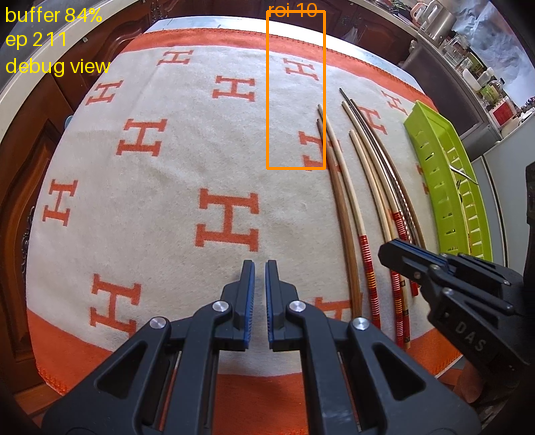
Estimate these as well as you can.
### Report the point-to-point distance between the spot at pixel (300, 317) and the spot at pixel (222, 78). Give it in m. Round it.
0.24m.

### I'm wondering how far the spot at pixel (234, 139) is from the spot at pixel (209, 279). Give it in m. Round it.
0.12m.

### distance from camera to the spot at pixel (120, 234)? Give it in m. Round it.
0.13m.

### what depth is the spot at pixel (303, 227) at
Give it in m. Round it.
0.16m.

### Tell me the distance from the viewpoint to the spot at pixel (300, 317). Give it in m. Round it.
0.07m.

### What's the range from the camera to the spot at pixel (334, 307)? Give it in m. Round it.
0.14m.

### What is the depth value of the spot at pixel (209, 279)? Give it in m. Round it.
0.13m.

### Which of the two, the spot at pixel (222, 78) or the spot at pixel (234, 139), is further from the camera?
The spot at pixel (222, 78).

